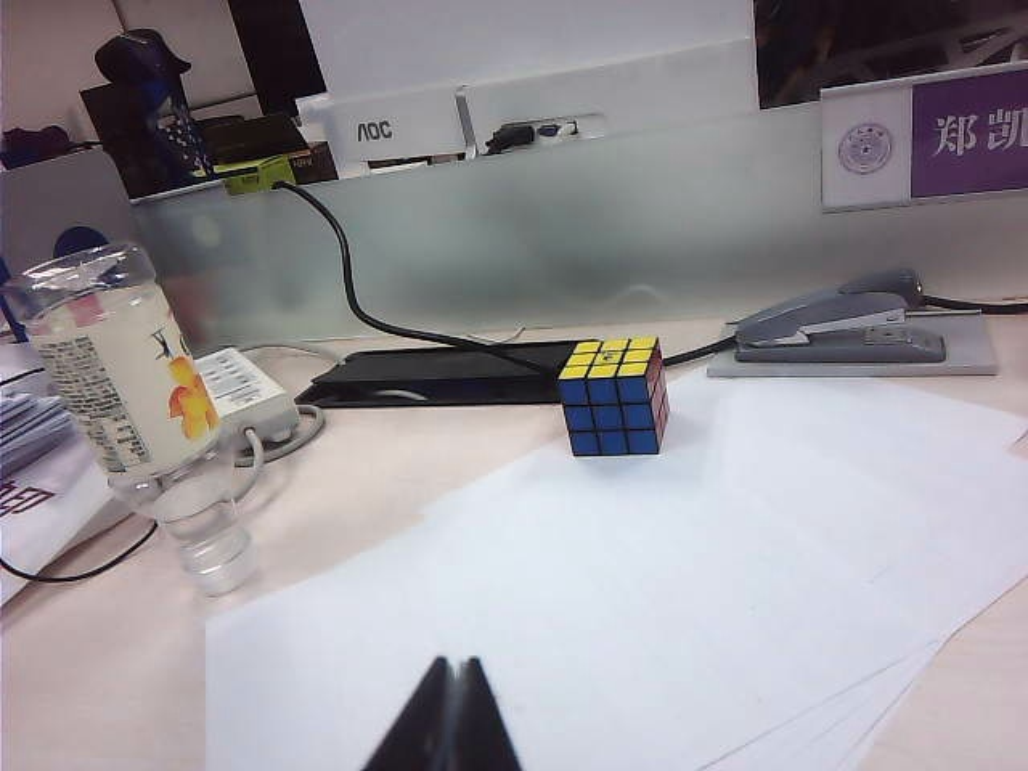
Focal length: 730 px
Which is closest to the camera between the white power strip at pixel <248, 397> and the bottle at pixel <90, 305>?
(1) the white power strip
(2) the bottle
2
